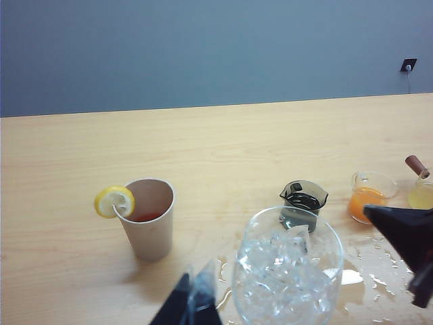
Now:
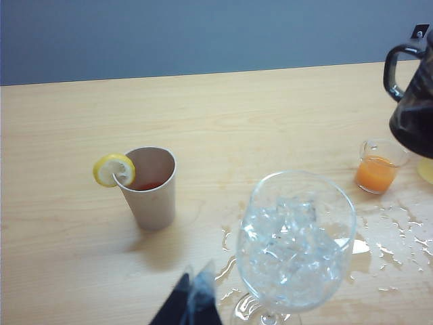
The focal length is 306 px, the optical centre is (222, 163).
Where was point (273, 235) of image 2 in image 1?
[267, 268]
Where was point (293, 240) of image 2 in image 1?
[285, 272]
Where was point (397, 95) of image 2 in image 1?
moved
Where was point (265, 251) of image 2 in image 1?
[259, 283]
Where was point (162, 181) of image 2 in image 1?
[160, 212]
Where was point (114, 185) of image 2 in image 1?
[113, 216]
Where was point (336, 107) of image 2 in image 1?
[328, 140]
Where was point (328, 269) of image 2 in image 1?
[320, 301]
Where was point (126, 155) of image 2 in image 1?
[126, 187]
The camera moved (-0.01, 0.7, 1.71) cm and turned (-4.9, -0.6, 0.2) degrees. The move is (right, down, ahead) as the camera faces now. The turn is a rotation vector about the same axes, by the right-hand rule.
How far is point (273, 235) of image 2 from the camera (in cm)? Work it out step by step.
Same point in image 1: (267, 268)
Lens distortion: small
Without the rotation = (267, 268) rotated by (4.9, 0.6, -0.2) degrees = (269, 239)
Disparity in x = 269 − 273 = -4 px, too small to triangulate
Estimated depth ≈ 40.4 cm
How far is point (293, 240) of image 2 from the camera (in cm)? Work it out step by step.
Same point in image 1: (285, 272)
Lens distortion: small
Without the rotation = (285, 272) rotated by (4.9, 0.6, -0.2) degrees = (287, 243)
Disparity in x = 287 − 293 = -6 px, too small to triangulate
Estimated depth ≈ 40.1 cm
